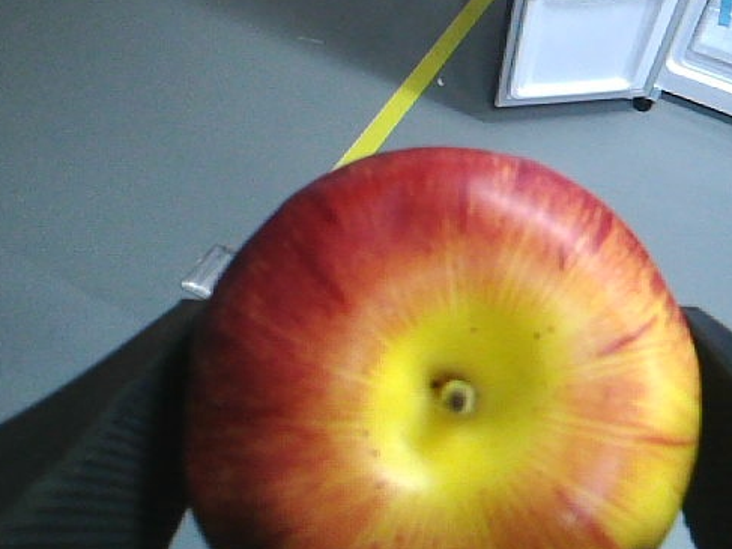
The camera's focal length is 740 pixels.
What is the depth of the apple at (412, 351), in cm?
10.1
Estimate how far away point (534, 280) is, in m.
0.098
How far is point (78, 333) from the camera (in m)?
1.364
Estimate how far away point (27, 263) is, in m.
1.452
